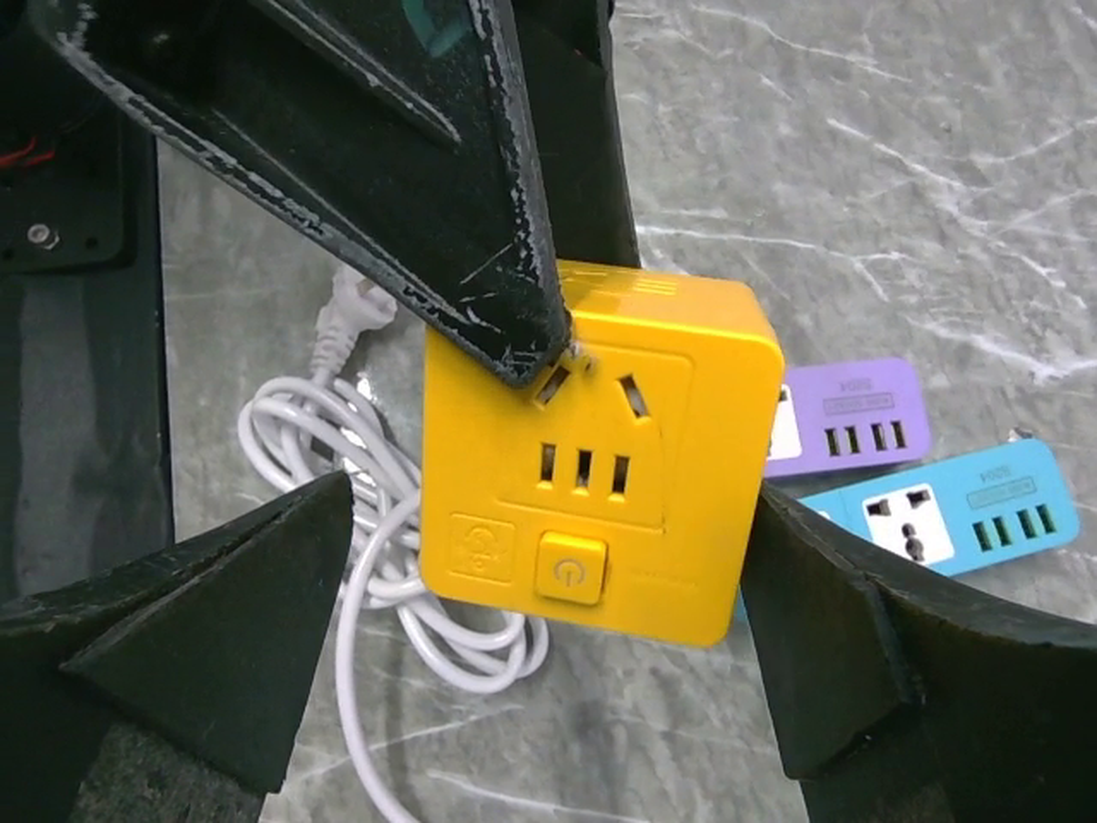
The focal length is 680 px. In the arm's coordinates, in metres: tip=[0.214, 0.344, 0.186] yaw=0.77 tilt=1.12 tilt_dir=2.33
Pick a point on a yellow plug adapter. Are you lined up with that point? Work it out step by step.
Yellow plug adapter: at (592, 496)
Going straight down, the gripper lands at: (537, 491)
Error right in the picture ≈ 0.010 m
Error up in the picture ≈ -0.006 m
Picture right, in the arm's axes = (cos(yaw), sin(yaw)) = (cos(0.77), sin(0.77)) = (0.718, 0.696)
Picture up, in the arm's axes = (-sin(yaw), cos(yaw)) = (-0.696, 0.718)
Move = error right * picture right + error up * picture up = 0.010 * (0.718, 0.696) + (-0.006) * (-0.696, 0.718) = (0.011, 0.003) m
New position = tip + move = (0.214, 0.344) + (0.011, 0.003) = (0.225, 0.347) m
Distance to move = sqrt(0.011^2 + 0.003^2) = 0.011 m
Lined up (within 0.02 m)? 0.011 < 0.02, so yes
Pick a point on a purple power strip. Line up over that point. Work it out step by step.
Purple power strip: at (847, 415)
Going straight down, the gripper lands at: (537, 491)
Error right in the picture ≈ 0.137 m
Error up in the picture ≈ 0.054 m
Picture right, in the arm's axes = (cos(yaw), sin(yaw)) = (cos(0.77), sin(0.77)) = (0.718, 0.696)
Picture up, in the arm's axes = (-sin(yaw), cos(yaw)) = (-0.696, 0.718)
Move = error right * picture right + error up * picture up = 0.137 * (0.718, 0.696) + 0.054 * (-0.696, 0.718) = (0.061, 0.134) m
New position = tip + move = (0.214, 0.344) + (0.061, 0.134) = (0.275, 0.478) m
Distance to move = sqrt(0.061^2 + 0.134^2) = 0.147 m
Lined up to begin with (within 0.02 m)? 0.147 >= 0.02, so no
